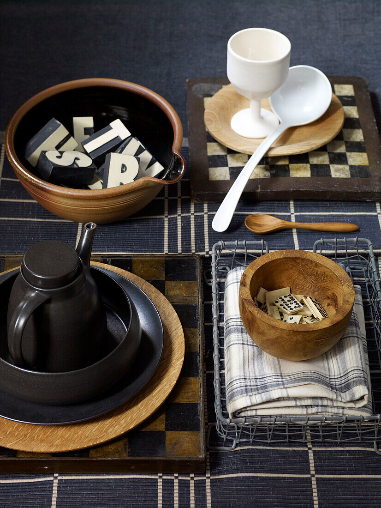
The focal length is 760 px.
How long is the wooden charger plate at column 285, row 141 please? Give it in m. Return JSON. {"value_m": 0.23}
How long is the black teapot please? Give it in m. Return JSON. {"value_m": 0.18}
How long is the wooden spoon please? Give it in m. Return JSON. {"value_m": 0.18}
